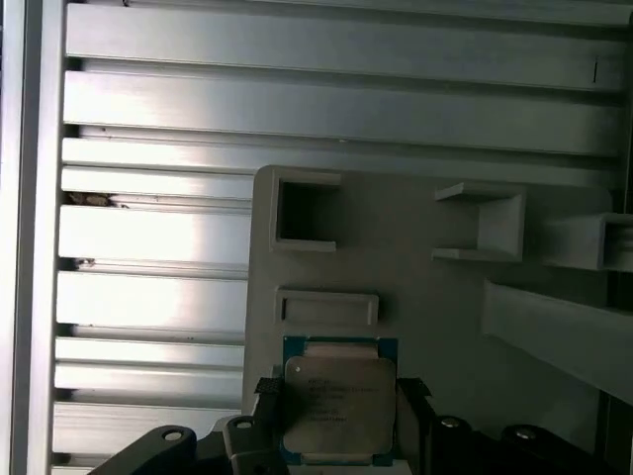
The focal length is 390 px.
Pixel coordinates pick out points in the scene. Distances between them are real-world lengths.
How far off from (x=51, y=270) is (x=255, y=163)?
0.447 feet

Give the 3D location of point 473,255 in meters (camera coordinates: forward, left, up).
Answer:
(0.194, -0.078, -0.007)

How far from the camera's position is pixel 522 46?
0.234 metres

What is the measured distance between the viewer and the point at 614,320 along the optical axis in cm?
13.4

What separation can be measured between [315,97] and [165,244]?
12.5 cm

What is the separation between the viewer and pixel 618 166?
237mm

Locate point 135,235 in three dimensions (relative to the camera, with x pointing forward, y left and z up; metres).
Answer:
(0.231, 0.108, 0.004)

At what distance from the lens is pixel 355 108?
232 millimetres

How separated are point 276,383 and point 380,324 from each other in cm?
10.1

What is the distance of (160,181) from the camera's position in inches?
9.10

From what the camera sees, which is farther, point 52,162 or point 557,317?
point 52,162

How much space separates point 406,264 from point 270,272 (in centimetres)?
7.9

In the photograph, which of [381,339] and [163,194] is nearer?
[381,339]

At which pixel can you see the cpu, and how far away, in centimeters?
(340, 400), 14.5 centimeters

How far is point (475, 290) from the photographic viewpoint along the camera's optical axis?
0.232m

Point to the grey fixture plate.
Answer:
(396, 267)

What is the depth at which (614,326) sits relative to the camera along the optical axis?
0.133 meters

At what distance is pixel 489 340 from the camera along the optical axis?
0.764 ft
